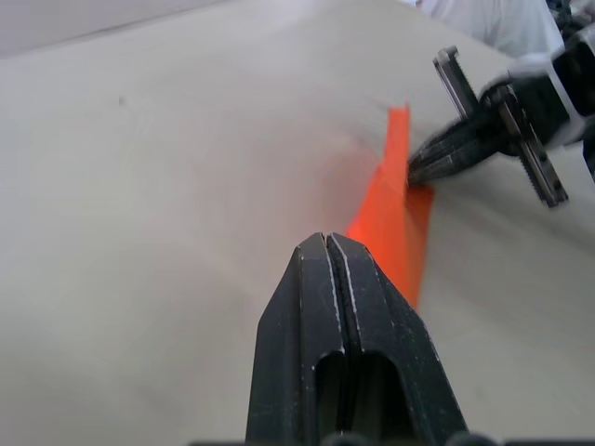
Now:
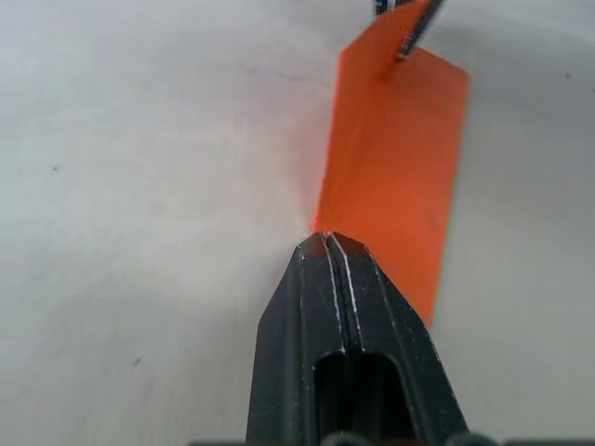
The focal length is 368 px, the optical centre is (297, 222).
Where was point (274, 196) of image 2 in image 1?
hidden
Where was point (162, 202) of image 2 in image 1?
hidden
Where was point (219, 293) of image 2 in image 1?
hidden
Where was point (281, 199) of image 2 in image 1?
hidden
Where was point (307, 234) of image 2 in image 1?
hidden
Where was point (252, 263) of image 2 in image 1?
hidden
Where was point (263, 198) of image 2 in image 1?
hidden
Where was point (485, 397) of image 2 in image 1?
out of view
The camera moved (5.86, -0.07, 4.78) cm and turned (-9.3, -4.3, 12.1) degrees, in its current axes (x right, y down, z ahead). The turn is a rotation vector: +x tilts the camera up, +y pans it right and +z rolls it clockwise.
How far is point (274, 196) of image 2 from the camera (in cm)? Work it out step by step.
In image 1: hidden, so can't triangulate
Depth by eye ≈ 11.8 cm
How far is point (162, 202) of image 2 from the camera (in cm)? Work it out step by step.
In image 1: hidden, so can't triangulate
Depth by eye ≈ 11.5 cm
